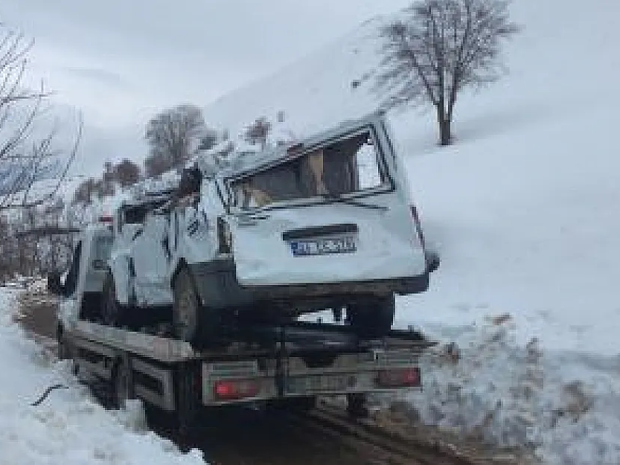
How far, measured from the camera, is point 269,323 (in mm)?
10104

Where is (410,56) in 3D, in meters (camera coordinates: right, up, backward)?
(4.81, 8.45, -48.29)

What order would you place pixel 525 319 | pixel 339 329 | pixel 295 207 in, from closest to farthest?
pixel 295 207
pixel 339 329
pixel 525 319

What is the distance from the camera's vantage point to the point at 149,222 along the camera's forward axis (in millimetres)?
11194

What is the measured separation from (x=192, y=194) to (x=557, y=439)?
4268mm

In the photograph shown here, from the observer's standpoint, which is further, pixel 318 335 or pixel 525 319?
pixel 525 319

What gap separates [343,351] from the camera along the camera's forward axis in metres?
9.62

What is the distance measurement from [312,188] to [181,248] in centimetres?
164

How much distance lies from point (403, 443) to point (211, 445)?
6.43 ft

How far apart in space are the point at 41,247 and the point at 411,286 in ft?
27.6

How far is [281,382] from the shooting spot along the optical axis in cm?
930

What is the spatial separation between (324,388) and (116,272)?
4083 mm

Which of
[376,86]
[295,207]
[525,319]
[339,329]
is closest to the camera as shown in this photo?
[295,207]

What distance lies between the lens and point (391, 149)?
360 inches

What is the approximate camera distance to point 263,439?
35.0 ft

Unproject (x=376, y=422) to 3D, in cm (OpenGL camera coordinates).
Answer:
(75, -213, -1132)

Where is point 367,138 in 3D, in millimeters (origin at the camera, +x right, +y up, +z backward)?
(523, 863, -9204)

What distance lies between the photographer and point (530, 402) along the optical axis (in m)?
10.6

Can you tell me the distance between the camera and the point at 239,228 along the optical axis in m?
8.92

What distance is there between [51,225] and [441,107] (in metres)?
34.7

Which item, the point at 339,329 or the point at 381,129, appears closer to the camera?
the point at 381,129

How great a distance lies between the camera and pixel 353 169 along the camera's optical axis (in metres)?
9.45
